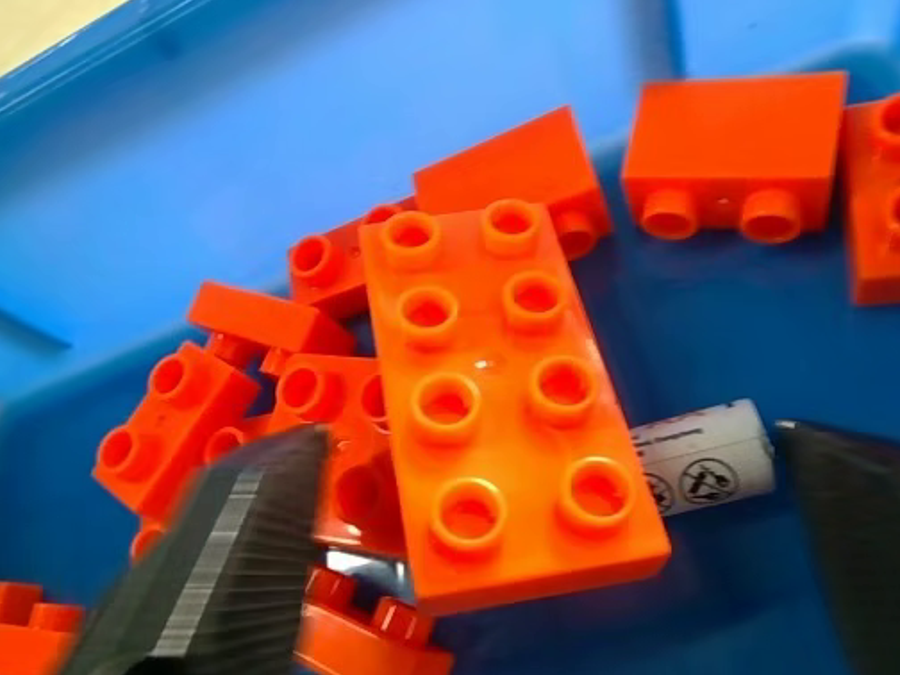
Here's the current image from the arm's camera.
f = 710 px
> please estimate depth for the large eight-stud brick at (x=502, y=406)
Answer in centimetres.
That's 9cm.
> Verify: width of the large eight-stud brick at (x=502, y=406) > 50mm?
no
